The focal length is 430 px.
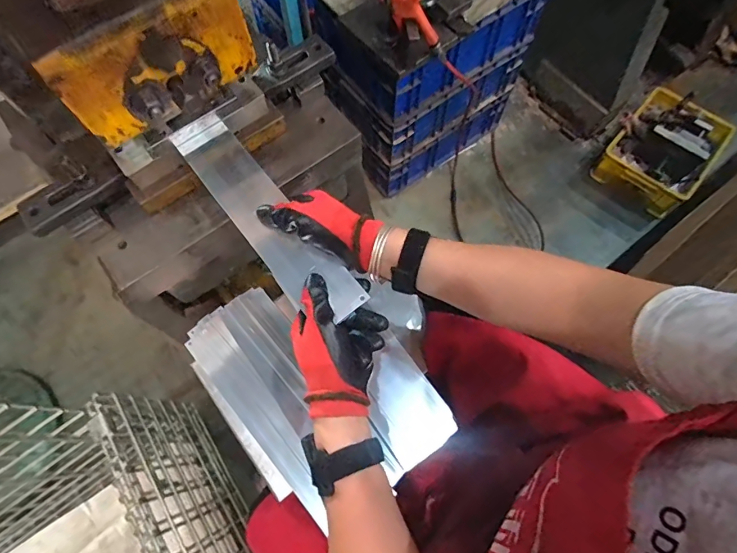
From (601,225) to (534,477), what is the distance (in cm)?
118.5

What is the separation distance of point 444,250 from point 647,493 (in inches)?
9.27

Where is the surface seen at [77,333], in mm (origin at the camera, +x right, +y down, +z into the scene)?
(-790, 153, 1166)

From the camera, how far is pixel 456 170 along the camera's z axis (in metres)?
1.357

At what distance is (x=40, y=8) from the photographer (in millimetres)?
286

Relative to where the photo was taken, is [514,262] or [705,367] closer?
[705,367]

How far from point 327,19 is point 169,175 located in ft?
1.953

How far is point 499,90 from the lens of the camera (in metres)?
1.208

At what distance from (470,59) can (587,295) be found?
82.9 centimetres

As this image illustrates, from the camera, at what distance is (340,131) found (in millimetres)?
568

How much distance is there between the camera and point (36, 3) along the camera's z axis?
0.930 ft

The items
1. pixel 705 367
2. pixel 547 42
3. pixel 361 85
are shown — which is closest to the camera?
pixel 705 367

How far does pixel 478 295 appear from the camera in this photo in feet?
1.307

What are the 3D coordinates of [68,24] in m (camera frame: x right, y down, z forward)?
(-0.217, -0.183, 0.302)

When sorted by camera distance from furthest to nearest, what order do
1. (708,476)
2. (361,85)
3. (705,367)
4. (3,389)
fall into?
1. (3,389)
2. (361,85)
3. (705,367)
4. (708,476)

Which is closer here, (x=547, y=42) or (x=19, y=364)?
(x=19, y=364)

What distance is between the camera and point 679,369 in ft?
0.913

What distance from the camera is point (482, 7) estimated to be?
934 millimetres

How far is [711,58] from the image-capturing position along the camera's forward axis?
52.64 inches

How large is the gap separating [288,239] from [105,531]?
85.5 centimetres

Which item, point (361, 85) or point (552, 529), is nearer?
point (552, 529)

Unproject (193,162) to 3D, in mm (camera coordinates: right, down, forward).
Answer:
(-200, -130, 481)

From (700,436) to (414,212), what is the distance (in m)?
1.088
